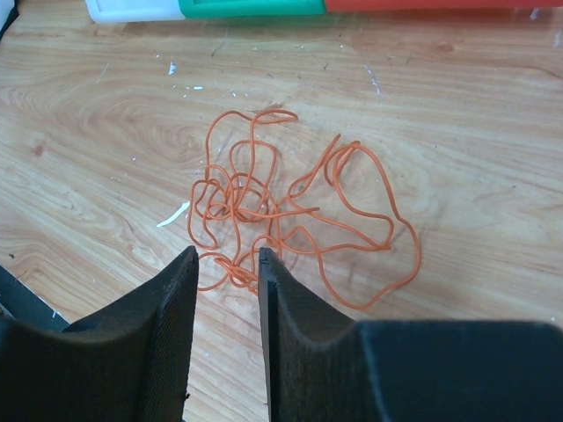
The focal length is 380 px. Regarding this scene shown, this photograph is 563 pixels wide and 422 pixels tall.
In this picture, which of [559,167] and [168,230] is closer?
[559,167]

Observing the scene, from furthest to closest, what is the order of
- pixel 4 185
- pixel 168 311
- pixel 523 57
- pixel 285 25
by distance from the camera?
pixel 4 185 → pixel 285 25 → pixel 523 57 → pixel 168 311

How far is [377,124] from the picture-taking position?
0.754 feet

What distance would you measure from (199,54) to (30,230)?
0.23 metres

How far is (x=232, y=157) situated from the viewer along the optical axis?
0.867ft

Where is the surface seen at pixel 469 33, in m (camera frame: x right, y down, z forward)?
(0.106, -0.101, 0.225)

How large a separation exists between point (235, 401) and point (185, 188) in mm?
145

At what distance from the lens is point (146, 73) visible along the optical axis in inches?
13.09

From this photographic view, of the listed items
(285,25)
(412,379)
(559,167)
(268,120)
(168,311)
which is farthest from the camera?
(285,25)

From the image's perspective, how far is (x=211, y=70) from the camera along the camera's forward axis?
0.983 feet

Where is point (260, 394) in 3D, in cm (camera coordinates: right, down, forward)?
(-1.2, 10.1, 20.8)

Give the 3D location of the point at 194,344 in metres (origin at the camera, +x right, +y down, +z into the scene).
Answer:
(-0.054, 0.083, 0.232)

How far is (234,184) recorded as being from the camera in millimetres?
257

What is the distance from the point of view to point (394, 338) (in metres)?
0.03

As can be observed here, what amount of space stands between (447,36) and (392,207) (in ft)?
0.36

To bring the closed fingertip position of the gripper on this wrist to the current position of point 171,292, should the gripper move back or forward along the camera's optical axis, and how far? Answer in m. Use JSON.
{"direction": "back", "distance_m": 0.053}

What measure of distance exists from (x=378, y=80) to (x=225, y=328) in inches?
7.02

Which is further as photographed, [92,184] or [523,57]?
[92,184]

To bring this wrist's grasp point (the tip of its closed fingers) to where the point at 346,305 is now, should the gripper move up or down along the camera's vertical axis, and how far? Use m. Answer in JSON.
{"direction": "down", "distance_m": 0.027}

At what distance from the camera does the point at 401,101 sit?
228 millimetres

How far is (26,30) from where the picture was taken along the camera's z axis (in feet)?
1.52

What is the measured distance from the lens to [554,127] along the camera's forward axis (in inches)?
7.64

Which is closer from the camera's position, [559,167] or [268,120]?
[559,167]

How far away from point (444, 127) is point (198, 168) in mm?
161

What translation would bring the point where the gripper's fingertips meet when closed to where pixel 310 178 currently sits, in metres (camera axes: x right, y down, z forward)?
(0.038, -0.039, 0.088)

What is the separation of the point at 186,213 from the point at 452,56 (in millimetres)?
192

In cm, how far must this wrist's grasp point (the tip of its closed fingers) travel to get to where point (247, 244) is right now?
9.1
